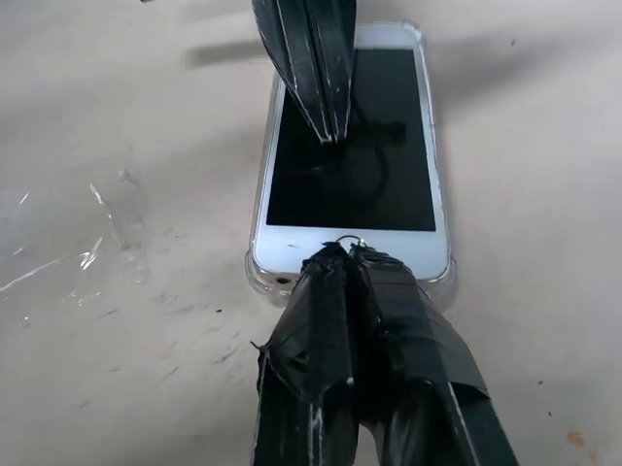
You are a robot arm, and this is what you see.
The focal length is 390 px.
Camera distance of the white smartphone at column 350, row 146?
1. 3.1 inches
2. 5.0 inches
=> 2
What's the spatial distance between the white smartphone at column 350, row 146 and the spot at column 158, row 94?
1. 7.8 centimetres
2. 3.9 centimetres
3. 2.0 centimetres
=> 1
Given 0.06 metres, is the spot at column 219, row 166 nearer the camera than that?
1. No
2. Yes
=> 1
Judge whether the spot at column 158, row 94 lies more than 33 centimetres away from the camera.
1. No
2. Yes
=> 1
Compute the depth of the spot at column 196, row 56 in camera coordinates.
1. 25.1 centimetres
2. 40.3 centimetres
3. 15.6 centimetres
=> 3
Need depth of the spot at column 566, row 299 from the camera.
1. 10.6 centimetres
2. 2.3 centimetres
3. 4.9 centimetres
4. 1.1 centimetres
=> 1
